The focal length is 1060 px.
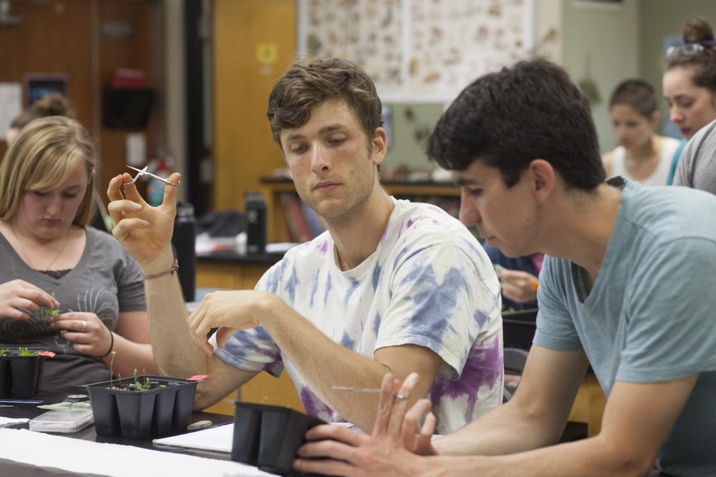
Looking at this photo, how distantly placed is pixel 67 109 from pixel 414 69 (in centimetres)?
326

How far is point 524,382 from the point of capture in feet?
6.22

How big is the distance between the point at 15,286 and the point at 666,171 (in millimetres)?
3699

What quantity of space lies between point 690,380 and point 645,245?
0.21 metres

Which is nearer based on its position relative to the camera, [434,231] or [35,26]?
[434,231]

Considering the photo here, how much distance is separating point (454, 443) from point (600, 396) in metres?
1.32

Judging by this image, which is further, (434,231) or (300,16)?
(300,16)

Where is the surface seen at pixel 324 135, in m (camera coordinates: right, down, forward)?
(-0.07, -0.21, 2.18)

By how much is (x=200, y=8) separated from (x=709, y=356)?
7.10 m

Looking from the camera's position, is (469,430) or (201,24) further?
(201,24)

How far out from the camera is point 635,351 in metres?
1.55

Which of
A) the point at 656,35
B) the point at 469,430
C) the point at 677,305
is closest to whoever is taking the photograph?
the point at 677,305

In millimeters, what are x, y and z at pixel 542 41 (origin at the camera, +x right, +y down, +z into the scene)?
(1140, -1214, 6563)

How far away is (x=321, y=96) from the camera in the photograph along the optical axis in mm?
2184

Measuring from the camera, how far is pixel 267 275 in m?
2.39

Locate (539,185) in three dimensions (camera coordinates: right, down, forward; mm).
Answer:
(277, -81, 1620)

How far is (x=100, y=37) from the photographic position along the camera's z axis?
25.9 ft

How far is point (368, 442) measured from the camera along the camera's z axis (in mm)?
1613

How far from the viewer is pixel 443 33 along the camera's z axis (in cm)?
696

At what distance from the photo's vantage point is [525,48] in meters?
6.55

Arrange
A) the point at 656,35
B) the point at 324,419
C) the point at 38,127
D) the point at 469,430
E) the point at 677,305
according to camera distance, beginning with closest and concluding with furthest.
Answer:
the point at 677,305
the point at 469,430
the point at 324,419
the point at 38,127
the point at 656,35

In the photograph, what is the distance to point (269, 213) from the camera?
7.20 meters

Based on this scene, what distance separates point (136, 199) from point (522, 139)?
107 cm
